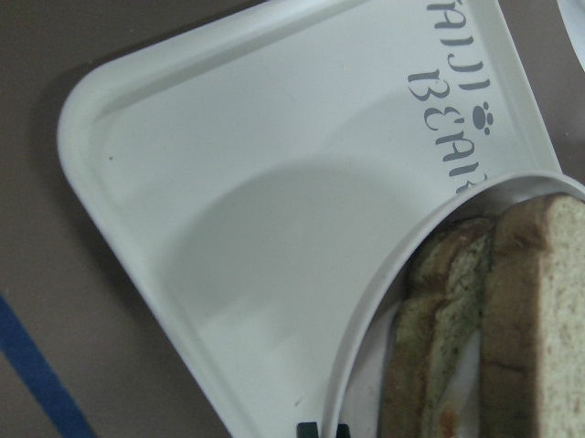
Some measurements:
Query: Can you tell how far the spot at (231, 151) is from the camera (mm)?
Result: It's roughly 192 millimetres from the lens.
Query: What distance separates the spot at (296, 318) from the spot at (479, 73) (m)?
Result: About 0.195 metres, straight-line.
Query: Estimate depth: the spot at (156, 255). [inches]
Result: Its depth is about 6.9 inches.
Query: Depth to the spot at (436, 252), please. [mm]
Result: It's about 160 millimetres away.
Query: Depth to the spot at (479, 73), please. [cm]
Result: Looks like 27.0 centimetres.
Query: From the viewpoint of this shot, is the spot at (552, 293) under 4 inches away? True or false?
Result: false
